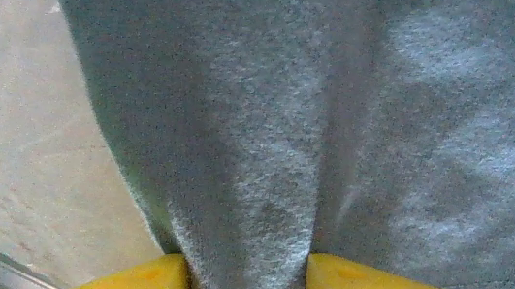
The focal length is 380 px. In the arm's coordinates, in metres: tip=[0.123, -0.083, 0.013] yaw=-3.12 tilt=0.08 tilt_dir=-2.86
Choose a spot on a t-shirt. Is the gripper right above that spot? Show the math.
T-shirt: at (328, 71)
Where the gripper would land: (247, 274)
Gap right in the picture: about 0.016 m
Gap up in the picture: about 0.051 m
Picture right, in the arm's axes = (cos(yaw), sin(yaw)) = (cos(-3.12), sin(-3.12)) = (-1.000, -0.022)
Picture up, in the arm's axes = (-sin(yaw), cos(yaw)) = (0.022, -1.000)
Move = gap right * picture right + gap up * picture up = 0.016 * (-1.000, -0.022) + 0.051 * (0.022, -1.000) = (-0.015, -0.051) m
Target = tip + move = (0.123, -0.083) + (-0.015, -0.051) = (0.108, -0.134) m
Length of the move = sqrt((-0.015)^2 + (-0.051)^2) = 0.053 m
Lined up (within 0.02 m)? 0.053 >= 0.02, so no
